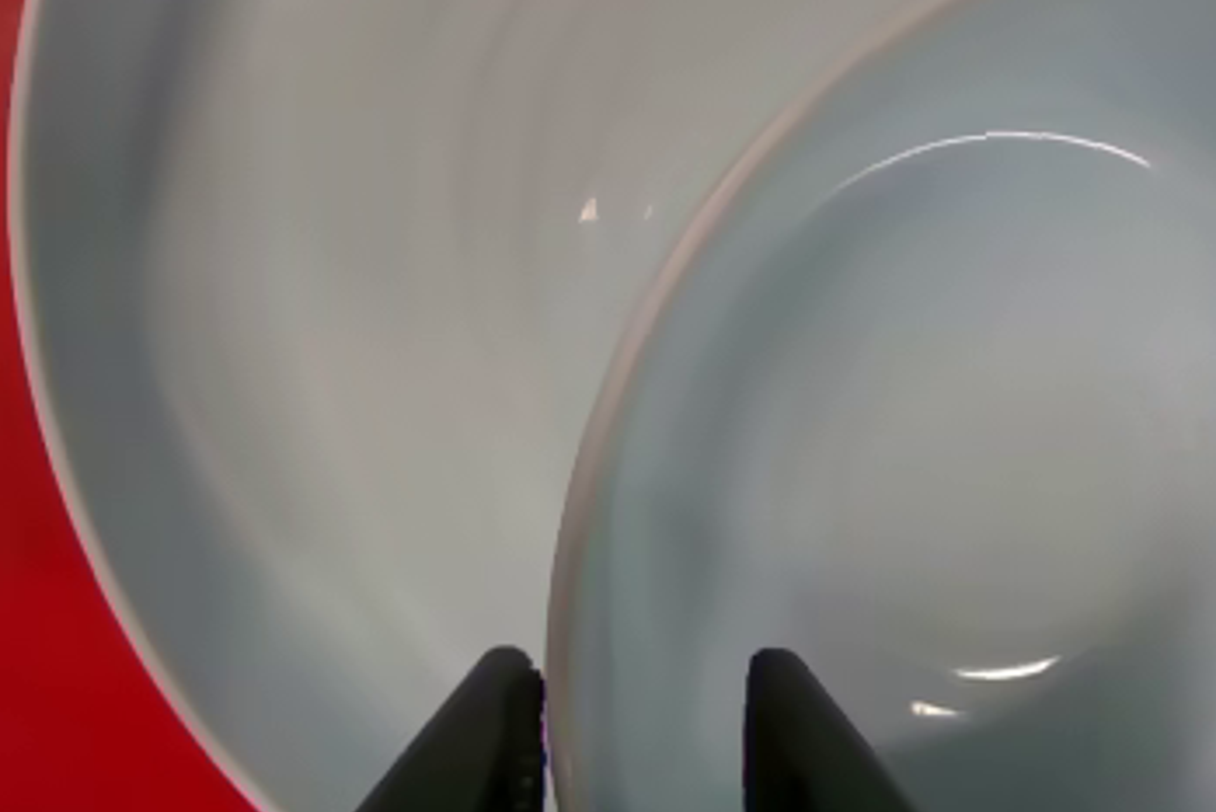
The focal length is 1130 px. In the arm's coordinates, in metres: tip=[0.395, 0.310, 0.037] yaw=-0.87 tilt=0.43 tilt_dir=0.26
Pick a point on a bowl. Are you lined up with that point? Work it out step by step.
Bowl: pixel (1182, 412)
Spot straight below the gripper: (575, 566)
Offset right in the image ≈ 0.069 m
Offset up in the image ≈ 0.019 m
Image right, in the arm's axes = (cos(yaw), sin(yaw)) = (cos(-0.87), sin(-0.87)) = (0.645, -0.764)
Image up, in the arm's axes = (-sin(yaw), cos(yaw)) = (0.764, 0.645)
Move = offset right × image right + offset up × image up = 0.069 × (0.645, -0.764) + 0.019 × (0.764, 0.645) = (0.059, -0.040) m
Goal = tip + move = (0.395, 0.310) + (0.059, -0.040) = (0.454, 0.270) m
Length of the move = √(0.059² + (-0.040)²) = 0.071 m
Lined up (within 0.02 m)? 0.071 ≥ 0.02, so no
